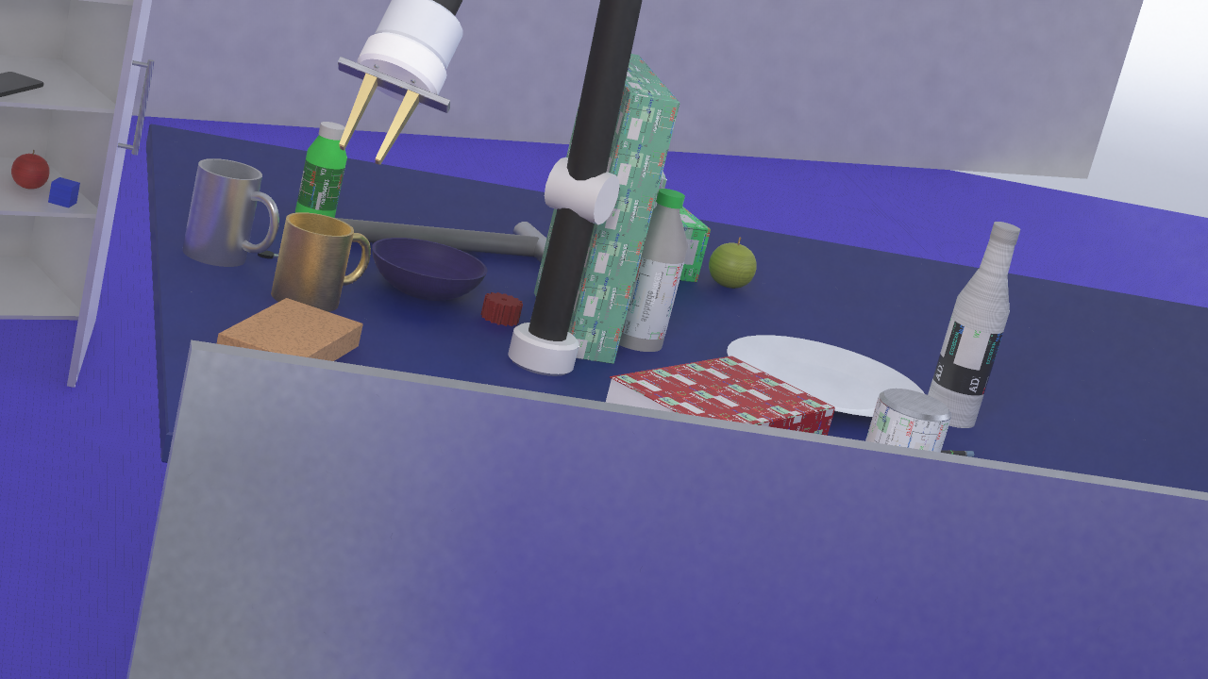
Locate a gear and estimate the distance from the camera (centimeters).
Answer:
(501, 308), 252.7 centimeters

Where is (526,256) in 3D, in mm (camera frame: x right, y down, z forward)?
(-95, -101, 2799)

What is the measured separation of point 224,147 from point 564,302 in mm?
727

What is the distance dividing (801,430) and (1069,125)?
5.488m

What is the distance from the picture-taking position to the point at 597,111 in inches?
91.62

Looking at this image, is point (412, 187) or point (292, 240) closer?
point (292, 240)

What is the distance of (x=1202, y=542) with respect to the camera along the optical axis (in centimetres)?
207.7

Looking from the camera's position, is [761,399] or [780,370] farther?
[780,370]

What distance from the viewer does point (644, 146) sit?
7.927ft

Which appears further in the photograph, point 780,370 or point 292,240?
point 780,370

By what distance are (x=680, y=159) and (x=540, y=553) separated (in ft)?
15.734

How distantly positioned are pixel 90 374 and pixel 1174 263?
387.5 centimetres

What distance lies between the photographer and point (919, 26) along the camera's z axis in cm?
710.4

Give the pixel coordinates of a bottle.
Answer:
(323, 173)

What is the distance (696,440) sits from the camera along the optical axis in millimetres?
1940

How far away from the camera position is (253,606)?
1914 mm

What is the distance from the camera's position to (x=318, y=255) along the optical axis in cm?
240.7

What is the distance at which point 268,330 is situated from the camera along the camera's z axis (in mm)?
2268

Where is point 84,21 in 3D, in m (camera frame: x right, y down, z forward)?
(-0.987, -0.605, 4.363)
